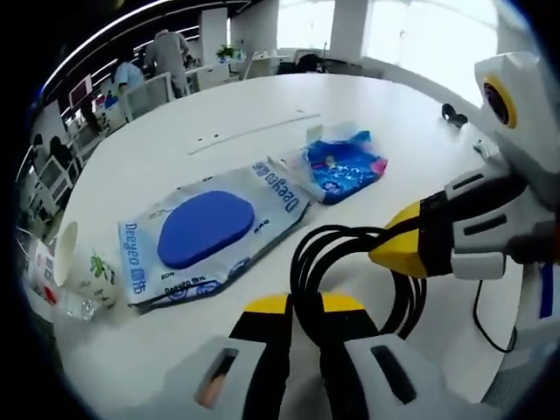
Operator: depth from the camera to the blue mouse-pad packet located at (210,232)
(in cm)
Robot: Around 16.4 cm
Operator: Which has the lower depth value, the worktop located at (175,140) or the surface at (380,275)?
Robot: The surface at (380,275)
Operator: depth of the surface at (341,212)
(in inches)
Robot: Around 8.0 in
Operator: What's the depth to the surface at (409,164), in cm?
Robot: Around 27.9 cm
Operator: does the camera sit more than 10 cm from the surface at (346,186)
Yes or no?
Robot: Yes
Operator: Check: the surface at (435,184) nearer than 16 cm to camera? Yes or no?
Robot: No
